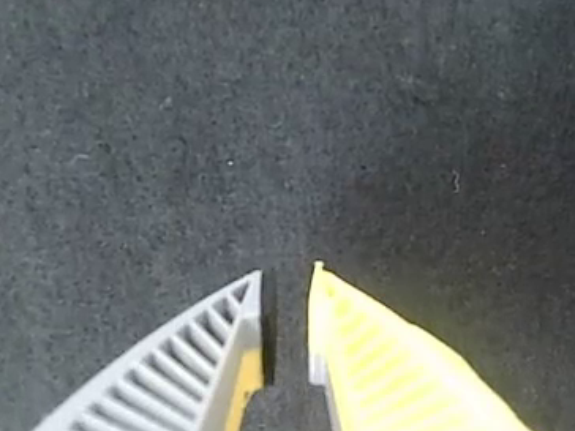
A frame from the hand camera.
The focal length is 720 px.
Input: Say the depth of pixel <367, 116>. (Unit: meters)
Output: 0.146 m from the camera.
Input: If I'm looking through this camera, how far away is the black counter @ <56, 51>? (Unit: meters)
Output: Around 0.152 m.
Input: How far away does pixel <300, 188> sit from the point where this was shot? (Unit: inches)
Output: Pixel <300, 188> sits about 5.9 in away.
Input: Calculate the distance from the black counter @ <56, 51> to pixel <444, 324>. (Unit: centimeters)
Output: That's roughly 9.9 cm.
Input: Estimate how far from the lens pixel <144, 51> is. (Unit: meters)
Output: Roughly 0.149 m from the viewpoint.
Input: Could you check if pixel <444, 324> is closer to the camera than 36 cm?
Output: Yes
